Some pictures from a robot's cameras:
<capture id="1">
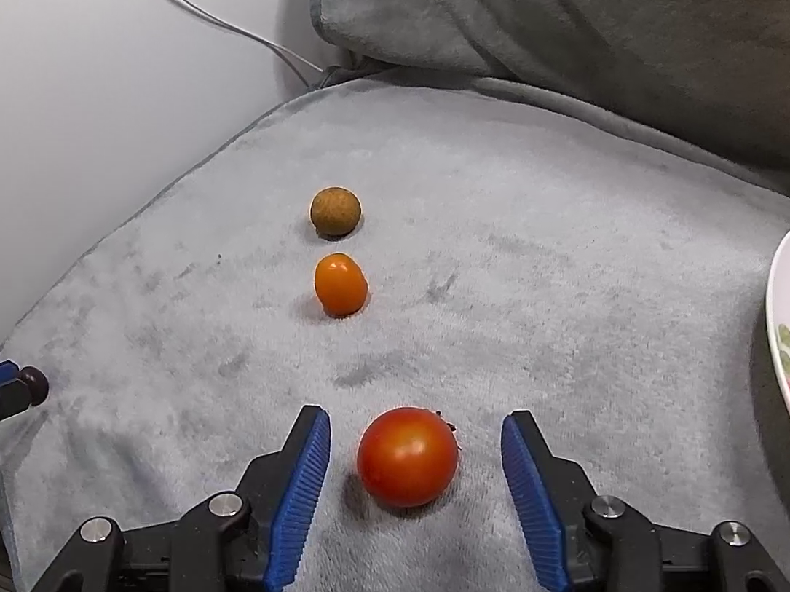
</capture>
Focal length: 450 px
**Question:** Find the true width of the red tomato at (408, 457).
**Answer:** 31 millimeters

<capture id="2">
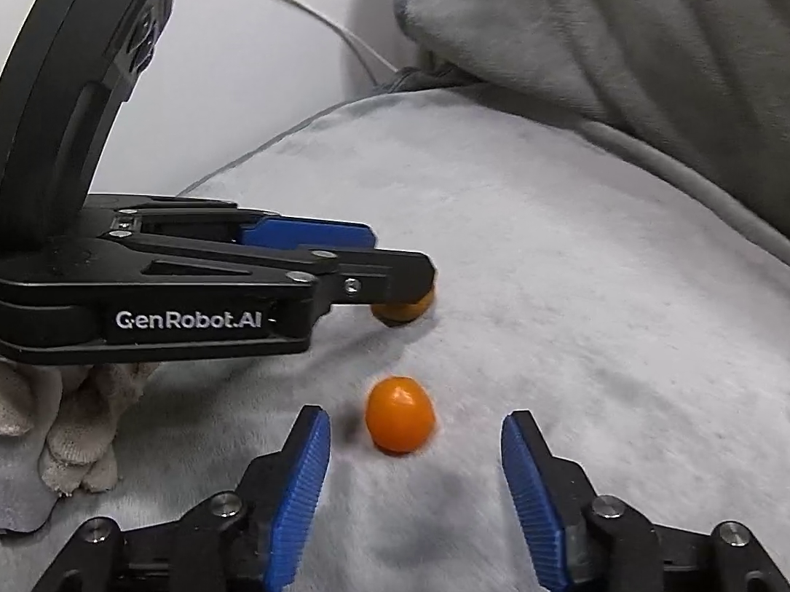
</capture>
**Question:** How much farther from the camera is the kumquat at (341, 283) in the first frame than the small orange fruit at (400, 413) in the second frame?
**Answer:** 56 millimeters

